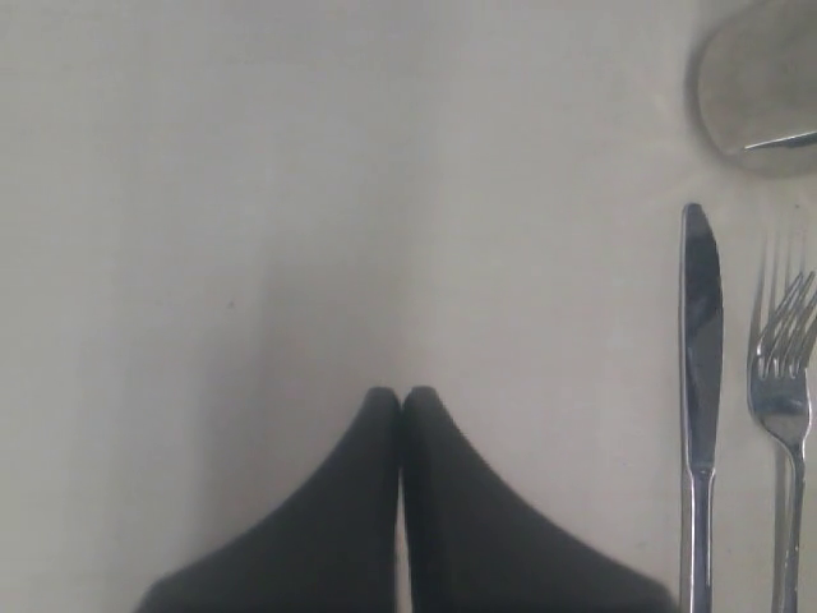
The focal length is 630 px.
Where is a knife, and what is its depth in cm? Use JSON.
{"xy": [702, 296], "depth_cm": 24.0}
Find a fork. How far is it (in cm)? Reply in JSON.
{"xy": [784, 326], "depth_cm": 24.6}
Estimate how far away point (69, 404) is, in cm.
20.0
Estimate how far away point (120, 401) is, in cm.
20.3
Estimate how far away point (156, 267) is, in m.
0.205
